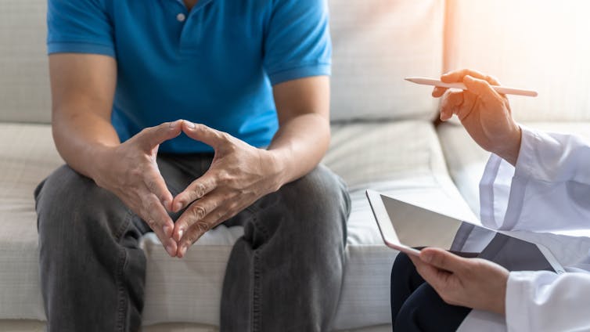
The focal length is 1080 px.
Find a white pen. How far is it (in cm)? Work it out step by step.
Location: (462, 87)
Edges: (406, 79), (536, 93)
Size in pixels = √((536 - 406)² + (93 - 79)²) = 131 px
Real size ≈ 16.3 cm
Depth = focal length × real size / size in pixels = 1080 × 16.3 / 131 = 134.4 cm
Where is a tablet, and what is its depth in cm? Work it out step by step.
Location: (443, 231)
Edges: (372, 211), (562, 267)
Size in pixels = √((562 - 372)² + (267 - 211)²) = 198 px
Real size ≈ 23.6 cm
Depth = focal length × real size / size in pixels = 1080 × 23.6 / 198 = 128.7 cm
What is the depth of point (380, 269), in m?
1.509
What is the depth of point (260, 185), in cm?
139.6
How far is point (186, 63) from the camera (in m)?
1.586
